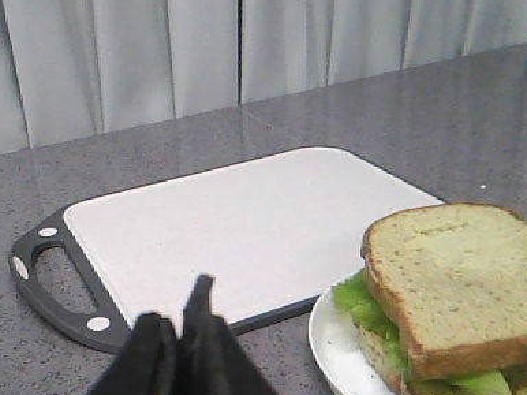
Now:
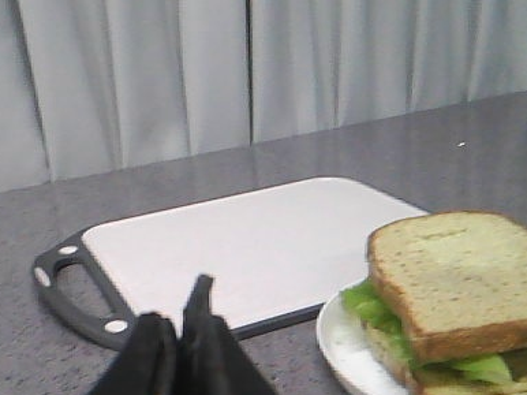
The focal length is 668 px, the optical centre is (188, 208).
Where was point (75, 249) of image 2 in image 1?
[55, 231]
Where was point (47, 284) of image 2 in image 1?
[25, 276]
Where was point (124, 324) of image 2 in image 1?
[107, 321]
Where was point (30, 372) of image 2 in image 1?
[8, 376]
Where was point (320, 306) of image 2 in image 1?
[310, 302]
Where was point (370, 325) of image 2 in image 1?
[363, 327]
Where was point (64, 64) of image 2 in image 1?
[39, 25]
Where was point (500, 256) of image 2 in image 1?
[502, 257]
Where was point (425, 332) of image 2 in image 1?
[424, 349]
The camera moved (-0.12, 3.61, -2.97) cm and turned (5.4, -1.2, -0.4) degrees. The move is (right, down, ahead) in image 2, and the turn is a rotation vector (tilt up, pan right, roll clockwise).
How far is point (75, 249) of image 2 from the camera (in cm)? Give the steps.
Match in image 1: (55, 231)
Lens distortion: small
With the camera's turn undone = (55, 231) rotated by (-5.4, 1.2, 0.4) degrees = (68, 293)
Shift in y = 293 - 249 = 44 px
Pixels from centre = 293 - 208 = 85 px
Depth = (focal length × move down - pixels from centre × move ahead) / shift = (668 × 3.61 - 85 × (-2.97)) / 44 = (2411.48 - (-252.45)) / 44 = 2663.93 / 44 = 60.5 cm
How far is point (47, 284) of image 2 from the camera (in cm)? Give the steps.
Match in image 1: (25, 276)
Lens distortion: small
With the camera's turn undone = (25, 276) rotated by (-5.4, 1.2, 0.4) degrees = (37, 339)
Shift in y = 339 - 284 = 55 px
Pixels from centre = 339 - 208 = 131 px
Depth = (focal length × move down - pixels from centre × move ahead) / shift = (668 × 3.61 - 131 × (-2.97)) / 55 = (2411.48 - (-389.07)) / 55 = 2800.55 / 55 = 50.9 cm
